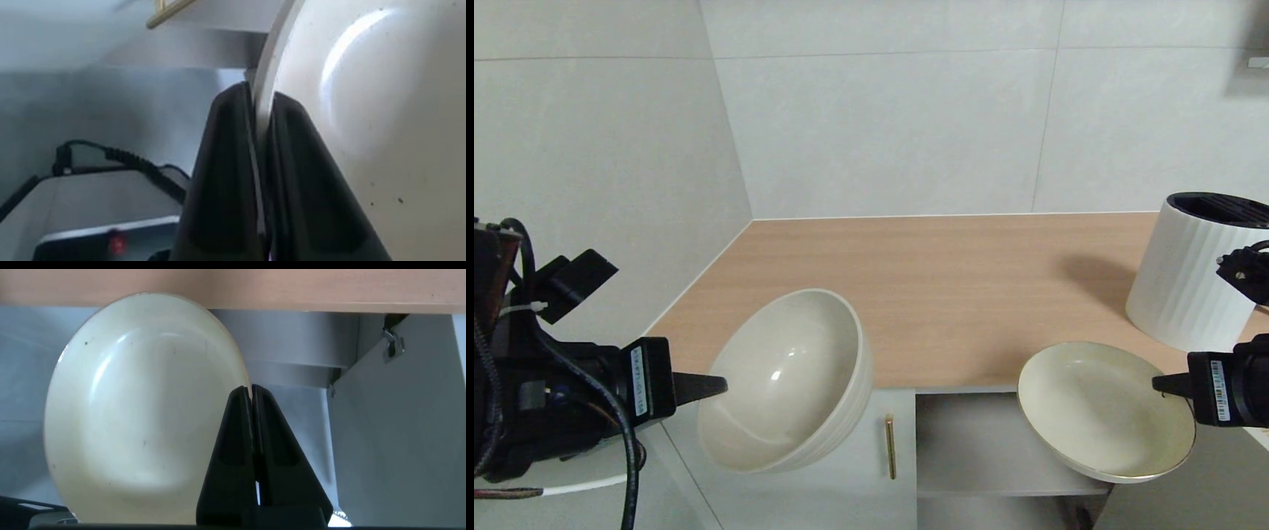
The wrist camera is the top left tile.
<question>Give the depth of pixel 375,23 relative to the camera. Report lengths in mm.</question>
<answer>I'd say 161 millimeters.</answer>
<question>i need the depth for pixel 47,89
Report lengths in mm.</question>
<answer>The depth is 911 millimeters.</answer>
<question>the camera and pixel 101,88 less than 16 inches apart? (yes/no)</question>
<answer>No.</answer>
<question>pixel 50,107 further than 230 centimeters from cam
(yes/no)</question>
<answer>No.</answer>
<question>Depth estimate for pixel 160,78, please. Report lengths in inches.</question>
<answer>40.6 inches, roughly.</answer>
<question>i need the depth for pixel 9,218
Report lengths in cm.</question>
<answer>74.6 centimeters or so.</answer>
